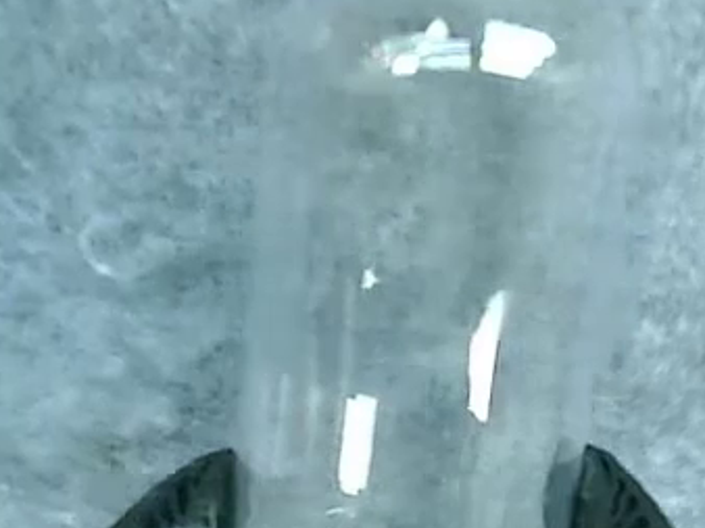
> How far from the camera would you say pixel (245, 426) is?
Approx. 12.7 centimeters
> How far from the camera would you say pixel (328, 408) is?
Approx. 12.3 centimeters
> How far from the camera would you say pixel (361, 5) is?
Approx. 11.8 centimeters
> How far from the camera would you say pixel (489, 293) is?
Approx. 11.9 centimeters
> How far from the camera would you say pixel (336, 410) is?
Approx. 12.3 centimeters
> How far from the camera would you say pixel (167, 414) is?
Approx. 12.9 centimeters
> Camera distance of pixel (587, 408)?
Approx. 12.9 centimeters
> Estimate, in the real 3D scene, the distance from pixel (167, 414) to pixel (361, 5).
Approx. 6.0 centimeters
